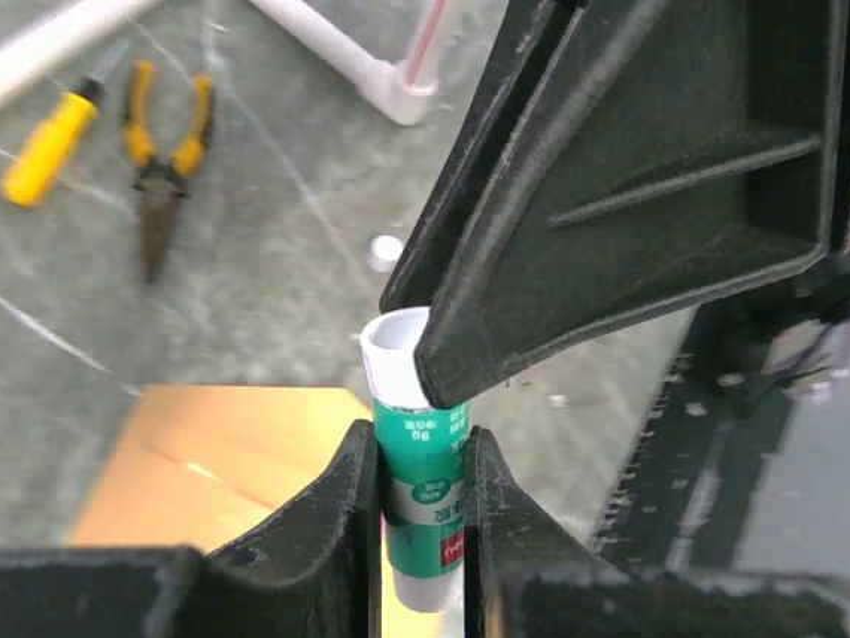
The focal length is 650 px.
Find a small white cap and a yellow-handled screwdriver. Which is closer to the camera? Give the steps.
Small white cap: at (389, 336), depth: about 12.0 cm
Yellow-handled screwdriver: at (29, 178), depth: about 39.1 cm
Comparison: 12.0 < 39.1
Closer to the camera: small white cap
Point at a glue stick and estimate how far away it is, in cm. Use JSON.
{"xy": [421, 433], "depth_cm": 12.1}
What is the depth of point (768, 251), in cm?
12.5
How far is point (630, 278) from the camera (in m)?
0.13
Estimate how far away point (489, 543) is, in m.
0.08
